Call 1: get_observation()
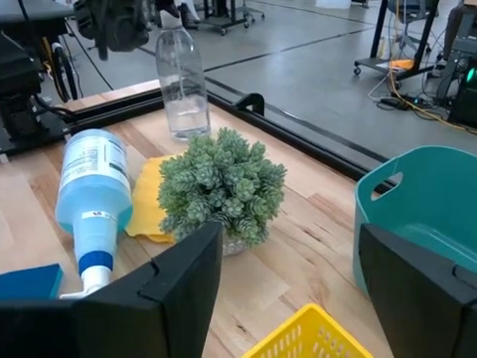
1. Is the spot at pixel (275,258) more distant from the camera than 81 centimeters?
no
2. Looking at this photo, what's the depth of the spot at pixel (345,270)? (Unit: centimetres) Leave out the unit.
38.3
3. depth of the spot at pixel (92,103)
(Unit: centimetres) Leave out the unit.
76.4
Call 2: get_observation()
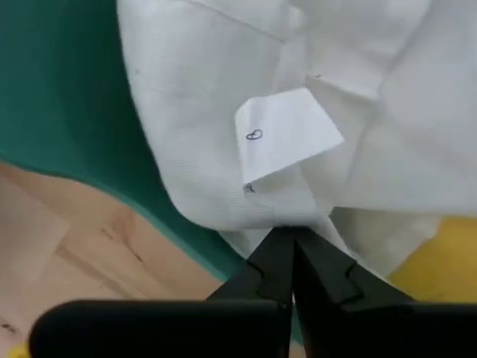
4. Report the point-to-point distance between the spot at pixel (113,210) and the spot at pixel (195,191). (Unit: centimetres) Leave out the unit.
11.4
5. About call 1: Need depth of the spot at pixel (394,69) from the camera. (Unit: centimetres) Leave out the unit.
301.2
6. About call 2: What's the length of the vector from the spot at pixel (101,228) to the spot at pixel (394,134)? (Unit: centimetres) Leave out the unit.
17.5
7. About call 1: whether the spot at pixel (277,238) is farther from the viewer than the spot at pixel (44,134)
no
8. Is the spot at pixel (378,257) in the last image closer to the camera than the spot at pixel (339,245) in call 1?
yes
